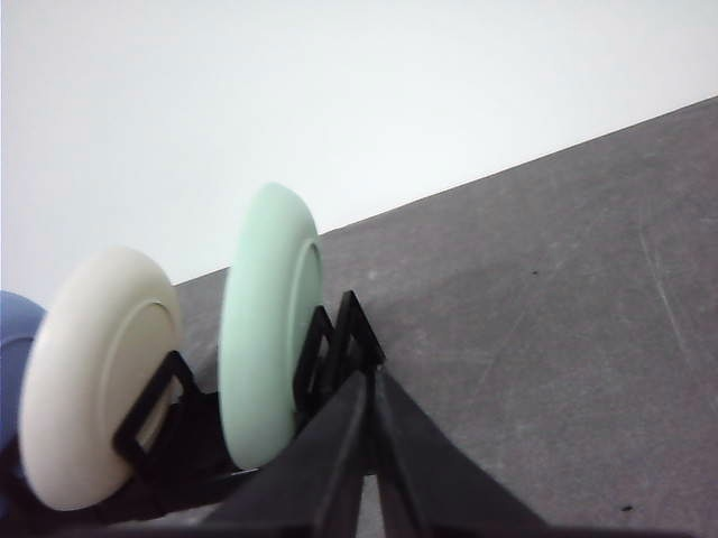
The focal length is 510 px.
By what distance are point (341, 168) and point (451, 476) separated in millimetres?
692

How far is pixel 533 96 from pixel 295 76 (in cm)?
31.9

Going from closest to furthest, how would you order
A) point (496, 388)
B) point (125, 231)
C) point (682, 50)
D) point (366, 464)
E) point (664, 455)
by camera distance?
point (366, 464) < point (664, 455) < point (496, 388) < point (682, 50) < point (125, 231)

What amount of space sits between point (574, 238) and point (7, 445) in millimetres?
534

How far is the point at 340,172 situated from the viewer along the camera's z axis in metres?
0.747

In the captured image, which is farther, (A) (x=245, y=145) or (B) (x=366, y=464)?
(A) (x=245, y=145)

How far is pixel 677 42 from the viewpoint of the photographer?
630 millimetres

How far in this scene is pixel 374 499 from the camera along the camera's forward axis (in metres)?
0.328

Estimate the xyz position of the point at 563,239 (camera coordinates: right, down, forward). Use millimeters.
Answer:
(193, -28, 505)

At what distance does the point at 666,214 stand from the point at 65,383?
1.664 feet

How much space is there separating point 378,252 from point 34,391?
1.347 feet

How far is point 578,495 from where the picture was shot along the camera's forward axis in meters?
0.278

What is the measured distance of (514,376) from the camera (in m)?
0.372

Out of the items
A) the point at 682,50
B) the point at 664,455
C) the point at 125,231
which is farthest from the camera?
the point at 125,231

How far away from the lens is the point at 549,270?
46.8 centimetres

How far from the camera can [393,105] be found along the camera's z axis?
69.6 cm

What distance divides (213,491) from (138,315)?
14.3 centimetres

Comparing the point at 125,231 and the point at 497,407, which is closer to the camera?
the point at 497,407

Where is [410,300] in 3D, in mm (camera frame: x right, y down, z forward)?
(42, 34, 518)

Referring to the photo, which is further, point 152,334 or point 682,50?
point 682,50

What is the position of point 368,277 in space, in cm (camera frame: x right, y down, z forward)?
(0.0, 1.2, 60.0)

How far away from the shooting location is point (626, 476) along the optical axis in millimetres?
276

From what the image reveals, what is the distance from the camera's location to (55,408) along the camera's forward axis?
320 millimetres
